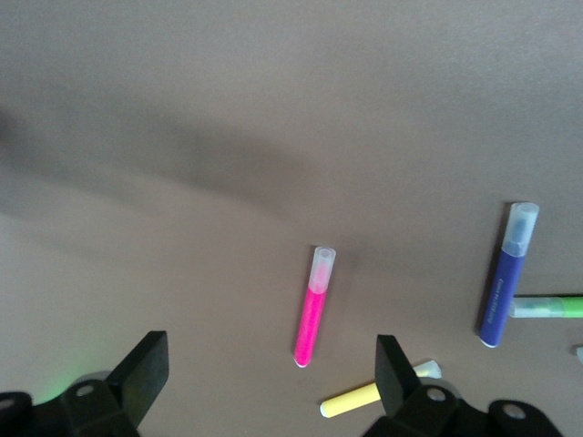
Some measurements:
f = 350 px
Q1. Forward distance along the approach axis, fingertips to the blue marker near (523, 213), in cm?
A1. approximately 6.5 centimeters

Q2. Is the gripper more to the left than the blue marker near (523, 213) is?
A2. yes

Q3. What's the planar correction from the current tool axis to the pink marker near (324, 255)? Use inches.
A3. 1.3 inches to the right, 1.2 inches up

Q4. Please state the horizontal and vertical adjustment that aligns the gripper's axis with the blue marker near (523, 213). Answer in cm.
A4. 15.6 centimeters to the right, 6.3 centimeters up

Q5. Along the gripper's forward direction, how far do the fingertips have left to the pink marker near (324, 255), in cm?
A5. approximately 10.0 centimeters

